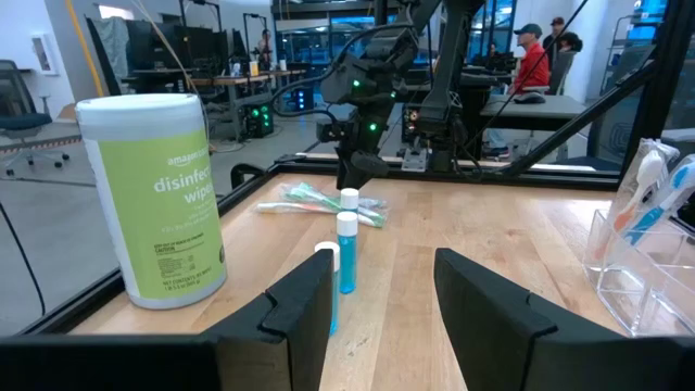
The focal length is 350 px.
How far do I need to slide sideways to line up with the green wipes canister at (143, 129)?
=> left by 195 millimetres
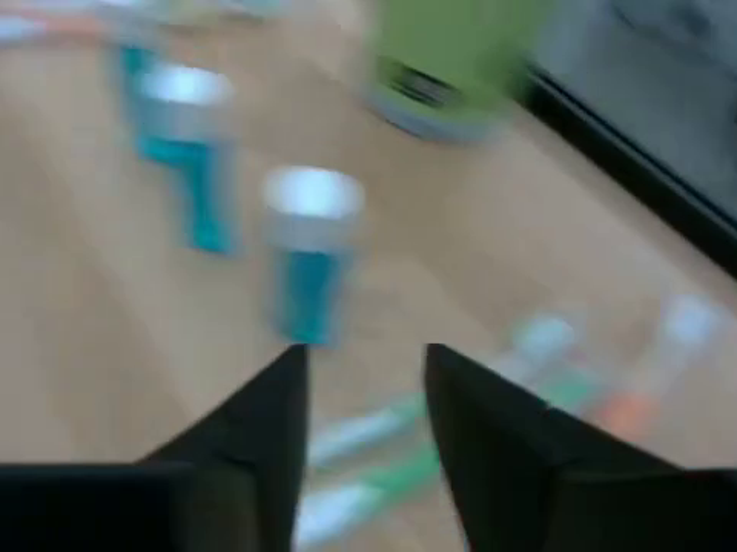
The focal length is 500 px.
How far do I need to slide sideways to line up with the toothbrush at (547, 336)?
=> right by 104 millimetres
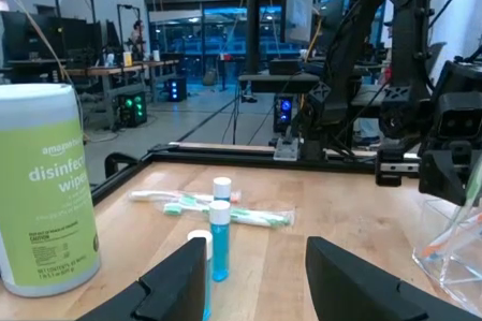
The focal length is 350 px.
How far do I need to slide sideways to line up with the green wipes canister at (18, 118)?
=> left by 195 millimetres
